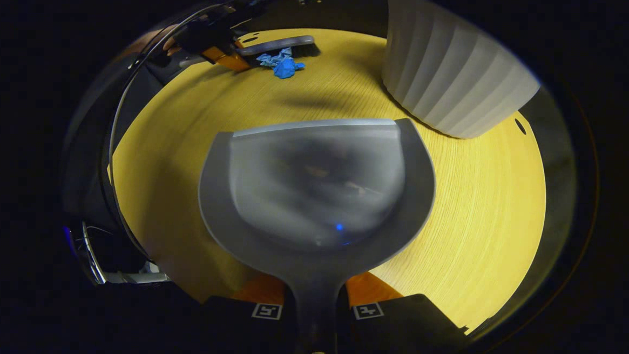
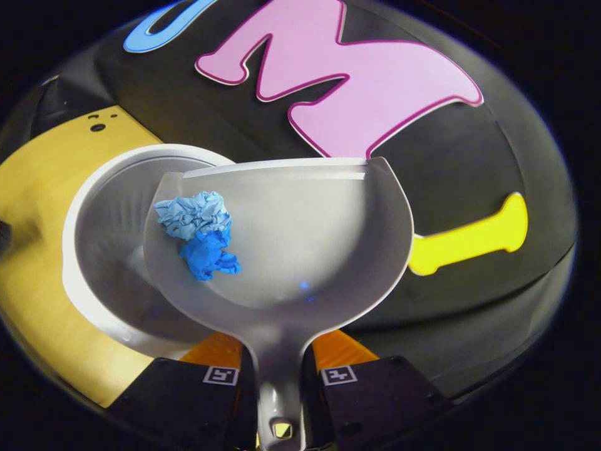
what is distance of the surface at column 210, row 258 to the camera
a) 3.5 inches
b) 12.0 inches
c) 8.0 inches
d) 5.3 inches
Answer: d
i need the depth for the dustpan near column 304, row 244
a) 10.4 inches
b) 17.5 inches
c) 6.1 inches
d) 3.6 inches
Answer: c
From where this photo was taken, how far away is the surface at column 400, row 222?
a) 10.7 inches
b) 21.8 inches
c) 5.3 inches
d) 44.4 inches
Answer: c
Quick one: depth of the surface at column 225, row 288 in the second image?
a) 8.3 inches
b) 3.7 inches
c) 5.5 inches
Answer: c
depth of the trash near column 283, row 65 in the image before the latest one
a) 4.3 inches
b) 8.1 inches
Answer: b
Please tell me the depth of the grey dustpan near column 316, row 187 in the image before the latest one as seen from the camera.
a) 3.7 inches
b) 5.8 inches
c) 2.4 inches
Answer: b
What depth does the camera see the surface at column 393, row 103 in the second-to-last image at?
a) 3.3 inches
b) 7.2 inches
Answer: b
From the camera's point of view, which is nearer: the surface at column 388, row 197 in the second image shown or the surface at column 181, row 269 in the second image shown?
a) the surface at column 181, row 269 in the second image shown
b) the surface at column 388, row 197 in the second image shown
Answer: a
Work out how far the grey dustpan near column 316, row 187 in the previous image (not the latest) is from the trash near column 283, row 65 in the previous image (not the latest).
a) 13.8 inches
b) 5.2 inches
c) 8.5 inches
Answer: c
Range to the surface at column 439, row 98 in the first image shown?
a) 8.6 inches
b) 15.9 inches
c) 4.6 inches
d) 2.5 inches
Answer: c
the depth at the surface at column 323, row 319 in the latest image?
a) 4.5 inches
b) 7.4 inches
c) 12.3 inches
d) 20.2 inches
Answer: a
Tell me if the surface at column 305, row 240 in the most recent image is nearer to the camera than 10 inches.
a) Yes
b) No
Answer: a
